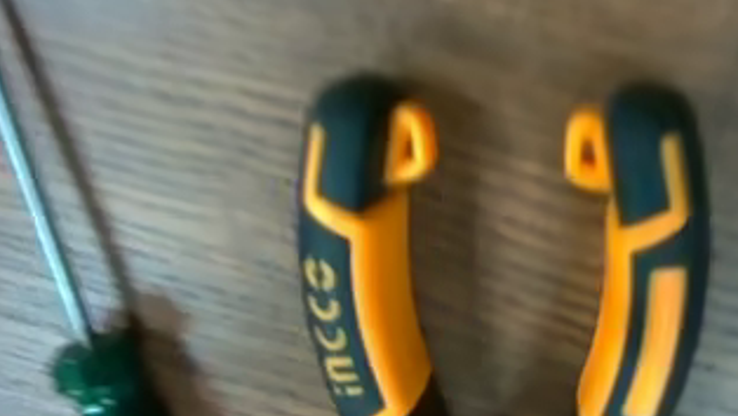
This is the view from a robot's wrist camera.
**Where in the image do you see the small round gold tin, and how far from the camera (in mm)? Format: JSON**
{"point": null, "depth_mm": null}

**Looking at this photo, what's the depth of the spot at column 118, row 135, in mm? Format: JSON**
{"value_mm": 143}

**How much depth separates the spot at column 668, row 250 from the pliers at pixel column 396, row 349, in mm? Format: JSON**
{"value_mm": 21}

